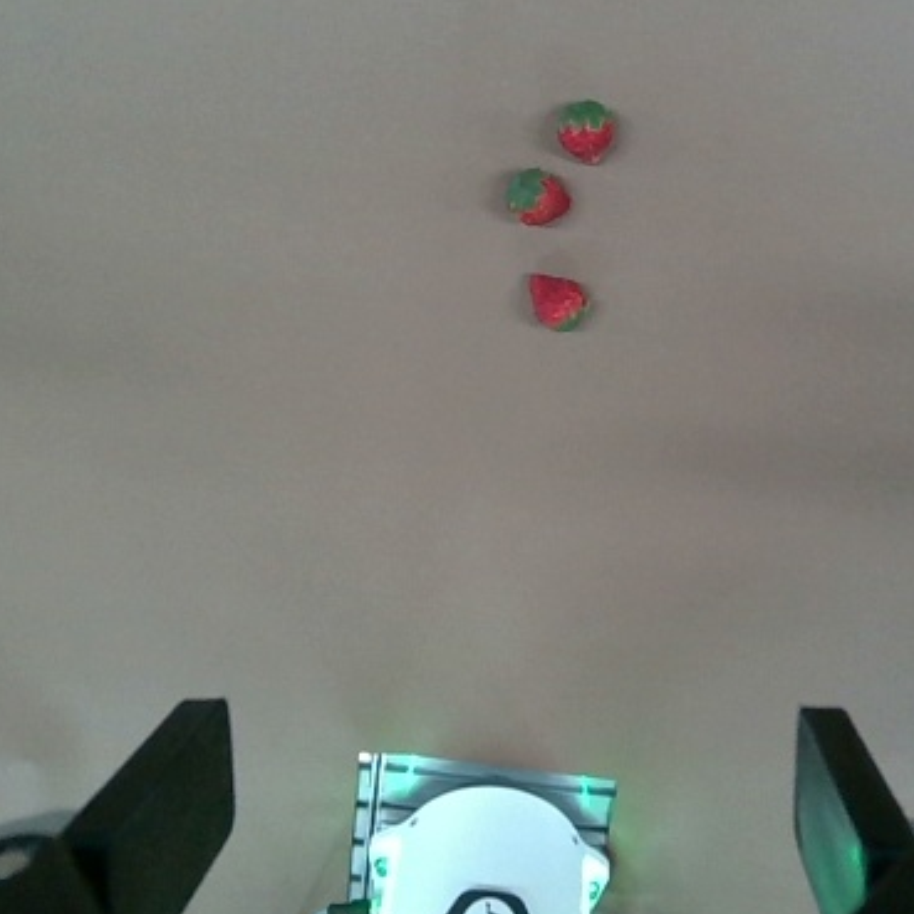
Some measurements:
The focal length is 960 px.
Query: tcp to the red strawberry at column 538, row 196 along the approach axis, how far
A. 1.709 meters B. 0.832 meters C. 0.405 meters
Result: C.
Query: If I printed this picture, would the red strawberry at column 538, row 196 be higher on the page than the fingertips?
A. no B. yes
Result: B.
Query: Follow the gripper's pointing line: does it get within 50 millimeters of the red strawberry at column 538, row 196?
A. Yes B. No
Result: B.
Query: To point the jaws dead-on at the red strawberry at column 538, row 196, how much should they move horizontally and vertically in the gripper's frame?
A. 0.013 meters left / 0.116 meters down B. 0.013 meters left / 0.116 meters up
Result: B.
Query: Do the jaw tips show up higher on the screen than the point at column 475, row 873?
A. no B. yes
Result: B.
